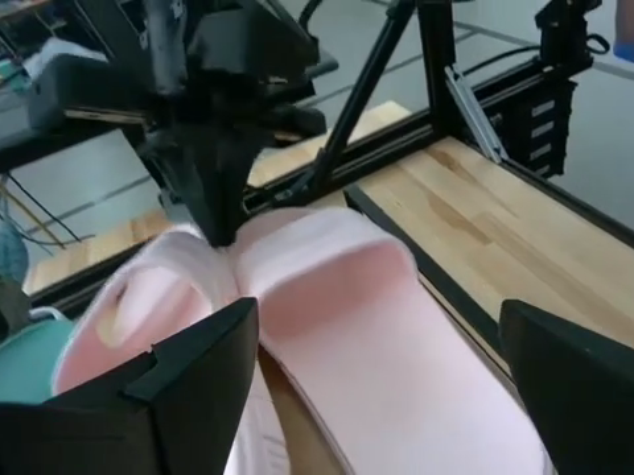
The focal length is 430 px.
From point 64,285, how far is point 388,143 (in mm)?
512

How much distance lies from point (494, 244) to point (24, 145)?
79.6 centimetres

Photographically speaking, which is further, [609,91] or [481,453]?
[609,91]

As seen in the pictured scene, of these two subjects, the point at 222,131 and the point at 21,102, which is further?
the point at 21,102

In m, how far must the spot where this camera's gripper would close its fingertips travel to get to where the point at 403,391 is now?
0.10

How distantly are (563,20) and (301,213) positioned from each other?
60.0 cm

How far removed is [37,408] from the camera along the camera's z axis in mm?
41

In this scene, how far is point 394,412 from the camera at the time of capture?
19.1 cm

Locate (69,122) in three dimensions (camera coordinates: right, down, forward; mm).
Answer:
(-121, -57, 217)

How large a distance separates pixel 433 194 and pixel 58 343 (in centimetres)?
44.5

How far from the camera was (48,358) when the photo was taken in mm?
278

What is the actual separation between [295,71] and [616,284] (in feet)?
1.19

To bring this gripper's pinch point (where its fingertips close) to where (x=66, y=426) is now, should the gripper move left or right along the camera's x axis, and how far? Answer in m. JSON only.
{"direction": "left", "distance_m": 0.042}

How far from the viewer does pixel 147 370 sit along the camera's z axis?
69 millimetres

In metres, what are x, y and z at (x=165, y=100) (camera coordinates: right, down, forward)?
(-0.086, -0.078, 0.251)

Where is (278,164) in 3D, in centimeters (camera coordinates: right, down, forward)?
(-6.3, -12.1, 71.5)

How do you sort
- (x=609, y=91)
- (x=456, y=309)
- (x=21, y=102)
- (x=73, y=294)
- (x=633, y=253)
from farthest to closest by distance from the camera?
1. (x=609, y=91)
2. (x=21, y=102)
3. (x=73, y=294)
4. (x=633, y=253)
5. (x=456, y=309)

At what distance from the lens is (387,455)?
17.8 centimetres

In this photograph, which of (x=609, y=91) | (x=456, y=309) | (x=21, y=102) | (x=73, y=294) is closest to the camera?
(x=456, y=309)

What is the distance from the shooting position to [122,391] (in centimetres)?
6.2

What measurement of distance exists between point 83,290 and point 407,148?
0.50 metres

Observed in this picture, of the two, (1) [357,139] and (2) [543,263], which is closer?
(2) [543,263]

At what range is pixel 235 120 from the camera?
276mm

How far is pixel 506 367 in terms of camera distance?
19.2cm

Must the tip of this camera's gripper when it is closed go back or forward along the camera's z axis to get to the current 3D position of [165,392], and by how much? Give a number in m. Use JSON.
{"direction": "back", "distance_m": 0.046}

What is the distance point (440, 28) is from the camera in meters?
0.55

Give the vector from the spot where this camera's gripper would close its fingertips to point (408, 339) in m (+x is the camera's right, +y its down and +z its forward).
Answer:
(0.030, 0.032, 0.104)
